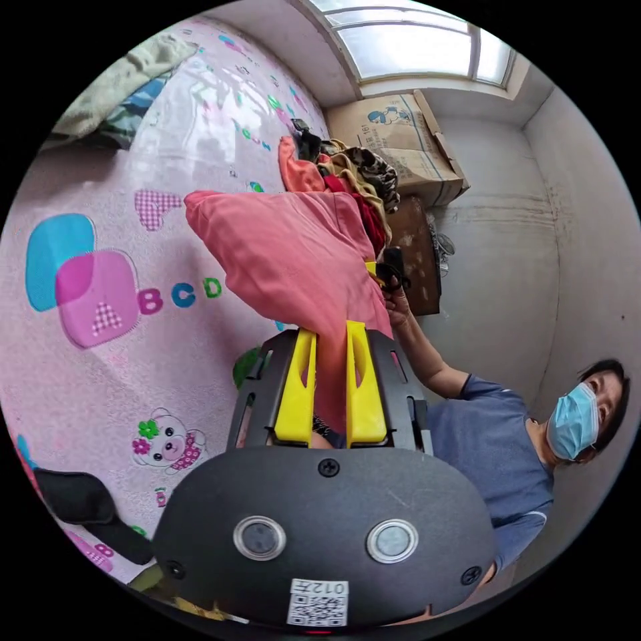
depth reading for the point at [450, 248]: 146 cm.
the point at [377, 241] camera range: 83 cm.
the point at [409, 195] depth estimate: 131 cm.
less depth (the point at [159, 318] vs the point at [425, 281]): The point at [159, 318].
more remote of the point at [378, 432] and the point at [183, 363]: The point at [183, 363].
